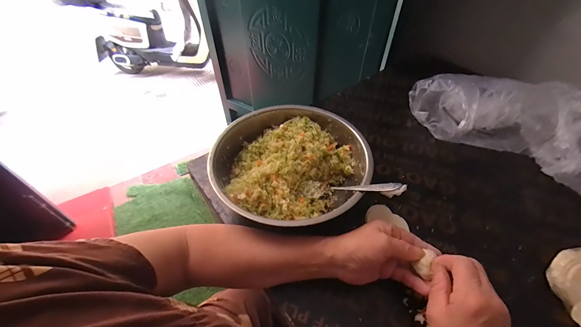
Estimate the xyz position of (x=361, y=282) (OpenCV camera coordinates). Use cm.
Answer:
(9.1, 15.2, 33.2)

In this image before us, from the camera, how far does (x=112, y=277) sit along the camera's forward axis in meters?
0.23

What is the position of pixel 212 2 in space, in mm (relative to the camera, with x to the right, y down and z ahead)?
(-290, -598, 961)

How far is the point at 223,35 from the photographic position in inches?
40.32

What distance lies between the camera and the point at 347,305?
13.42 inches

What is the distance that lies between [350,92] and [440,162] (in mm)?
266

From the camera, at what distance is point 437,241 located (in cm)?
39.6

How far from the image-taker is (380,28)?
2.164 ft

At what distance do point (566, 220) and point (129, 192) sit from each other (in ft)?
5.23

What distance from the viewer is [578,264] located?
0.33 meters

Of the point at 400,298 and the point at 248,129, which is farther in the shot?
the point at 248,129

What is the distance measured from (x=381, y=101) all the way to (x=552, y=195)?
0.37 m

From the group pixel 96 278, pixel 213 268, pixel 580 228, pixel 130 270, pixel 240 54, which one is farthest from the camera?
pixel 240 54

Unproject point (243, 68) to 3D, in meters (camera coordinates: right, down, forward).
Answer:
(-0.198, -0.405, 1.104)

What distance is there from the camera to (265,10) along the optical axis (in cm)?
82.2

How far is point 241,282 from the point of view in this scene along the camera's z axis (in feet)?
1.10

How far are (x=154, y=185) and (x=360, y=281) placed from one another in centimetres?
134.3

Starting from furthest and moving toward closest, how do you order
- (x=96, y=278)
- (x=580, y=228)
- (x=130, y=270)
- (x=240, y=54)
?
(x=240, y=54)
(x=580, y=228)
(x=130, y=270)
(x=96, y=278)

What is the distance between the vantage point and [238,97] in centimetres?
121.1

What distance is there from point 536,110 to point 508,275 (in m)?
0.38

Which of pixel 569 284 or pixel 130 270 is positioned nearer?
pixel 130 270

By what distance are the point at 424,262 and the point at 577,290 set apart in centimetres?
19.4

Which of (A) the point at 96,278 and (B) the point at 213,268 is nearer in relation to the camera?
(A) the point at 96,278
